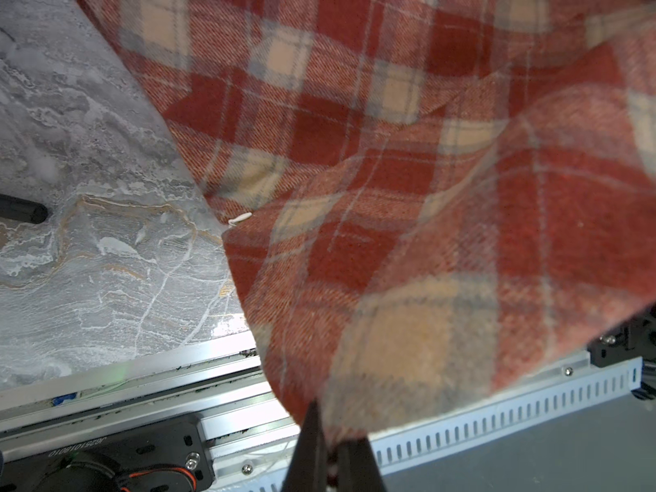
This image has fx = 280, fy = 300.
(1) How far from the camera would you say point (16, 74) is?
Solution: about 194 millimeters
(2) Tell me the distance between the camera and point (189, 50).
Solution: about 202 millimeters
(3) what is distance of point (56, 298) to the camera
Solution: about 218 millimeters
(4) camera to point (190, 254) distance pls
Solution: about 227 millimeters
